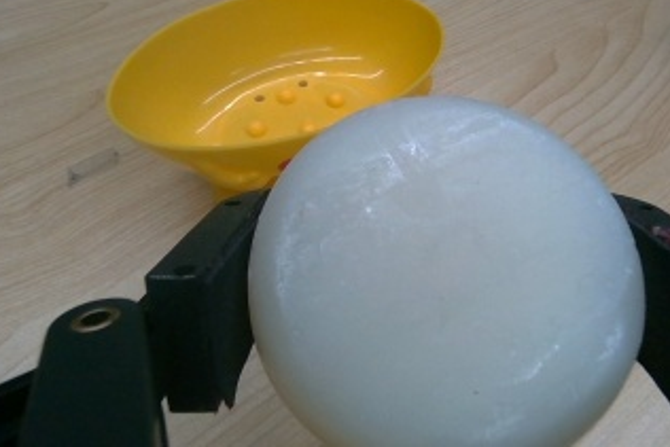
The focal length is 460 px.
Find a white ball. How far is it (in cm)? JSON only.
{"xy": [446, 299], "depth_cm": 6.7}
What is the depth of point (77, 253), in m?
0.18
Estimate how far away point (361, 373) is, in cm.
6.5
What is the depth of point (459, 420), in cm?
6.2
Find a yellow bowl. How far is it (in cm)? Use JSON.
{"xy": [291, 56], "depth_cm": 19.9}
